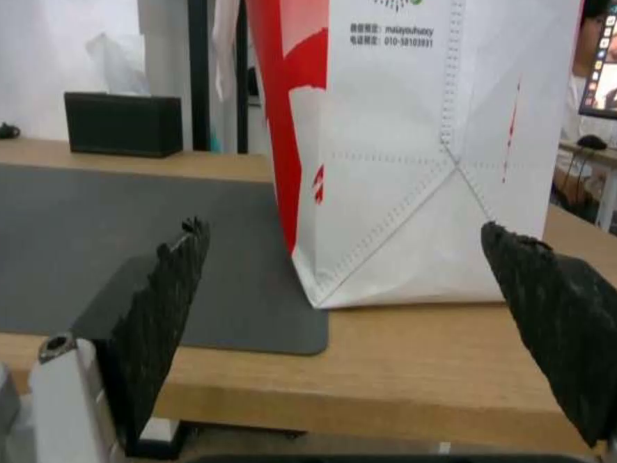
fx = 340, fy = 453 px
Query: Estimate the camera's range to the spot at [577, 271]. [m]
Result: The camera is 0.089 m from the spot at [577, 271].
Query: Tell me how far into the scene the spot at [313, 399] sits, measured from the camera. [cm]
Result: 18.9 cm from the camera.
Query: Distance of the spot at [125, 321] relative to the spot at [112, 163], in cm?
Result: I get 70.5 cm.
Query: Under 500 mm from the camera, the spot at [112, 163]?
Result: no
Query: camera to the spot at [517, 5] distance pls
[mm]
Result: Roughly 223 mm.
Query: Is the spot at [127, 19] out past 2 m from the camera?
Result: no
